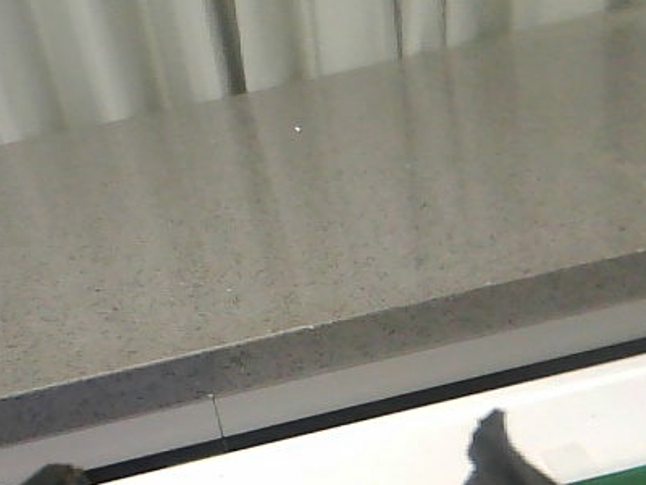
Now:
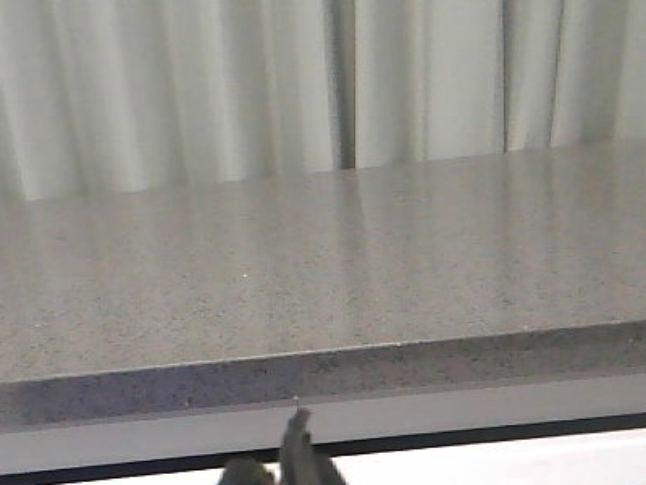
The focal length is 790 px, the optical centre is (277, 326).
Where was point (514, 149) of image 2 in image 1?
[410, 53]
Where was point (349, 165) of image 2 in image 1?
[240, 90]
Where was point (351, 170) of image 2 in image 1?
[242, 95]
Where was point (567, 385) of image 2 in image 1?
[488, 341]
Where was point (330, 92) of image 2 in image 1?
[208, 12]
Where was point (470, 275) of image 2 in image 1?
[379, 226]
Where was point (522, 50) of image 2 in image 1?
out of view
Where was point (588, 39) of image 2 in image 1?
out of view
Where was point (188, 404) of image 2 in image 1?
[94, 419]
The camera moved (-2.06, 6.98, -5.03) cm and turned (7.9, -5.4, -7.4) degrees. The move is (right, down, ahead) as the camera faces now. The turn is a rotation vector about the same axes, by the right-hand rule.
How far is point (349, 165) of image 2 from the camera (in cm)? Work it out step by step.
Match in image 1: (240, 90)
Lens distortion: small
Corrected for the turn = (240, 90) rotated by (-7.9, 5.4, 7.4) degrees = (337, 206)
Parallax in y = 206 - 165 = 41 px
Pixels from centre = 206 - 326 = -120 px
Depth = (focal length * move down - pixels from centre * move ahead) / parallax = (790 * 6.98 - (-120) * (-5.03)) / 41 = (5514.2 - 603.6) / 41 = 4910.6 / 41 = 119.8 cm
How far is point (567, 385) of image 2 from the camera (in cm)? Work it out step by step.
Match in image 1: (488, 341)
Lens distortion: small
Corrected for the turn = (488, 341) rotated by (-7.9, 5.4, 7.4) degrees = (563, 486)
Parallax in y = 486 - 385 = 101 px
Pixels from centre = 486 - 326 = 160 px
Depth = (focal length * move down - pixels from centre * move ahead) / parallax = (790 * 6.98 - 160 * (-5.03)) / 101 = (5514.2 - (-804.8)) / 101 = 6319 / 101 = 62.6 cm
